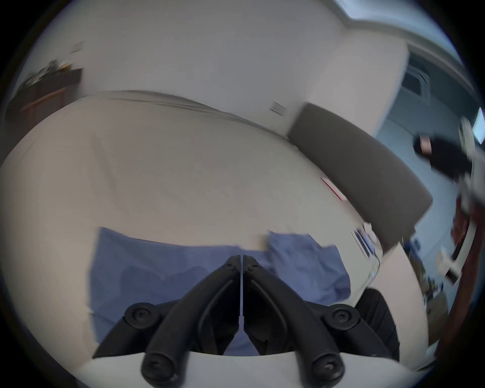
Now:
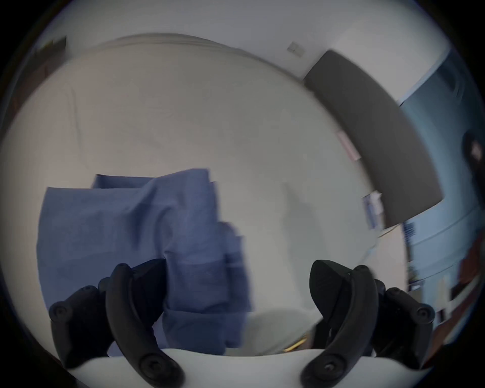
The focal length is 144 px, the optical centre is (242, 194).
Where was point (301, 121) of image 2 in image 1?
[288, 177]
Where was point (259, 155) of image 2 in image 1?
[257, 210]
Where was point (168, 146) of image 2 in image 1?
[190, 205]
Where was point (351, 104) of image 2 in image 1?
[330, 150]
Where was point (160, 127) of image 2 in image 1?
[182, 190]
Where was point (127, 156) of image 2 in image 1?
[160, 210]
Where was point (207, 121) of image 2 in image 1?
[216, 186]
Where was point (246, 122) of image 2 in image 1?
[244, 185]
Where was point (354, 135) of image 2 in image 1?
[338, 178]
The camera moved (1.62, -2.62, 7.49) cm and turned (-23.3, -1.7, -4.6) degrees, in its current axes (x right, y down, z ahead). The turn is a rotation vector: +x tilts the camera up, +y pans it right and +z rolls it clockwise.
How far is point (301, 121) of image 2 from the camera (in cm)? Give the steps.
In image 1: (288, 177)
Lens distortion: too large to triangulate
Depth by eye ≈ 46.5 cm
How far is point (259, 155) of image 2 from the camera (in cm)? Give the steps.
In image 1: (257, 210)
Lens distortion: small
Corrected for the turn = (257, 210) rotated by (23.3, 1.7, 4.6) degrees = (263, 152)
Parallax in x = 263 - 259 = 4 px, too small to triangulate
Depth by eye ≈ 26.2 cm
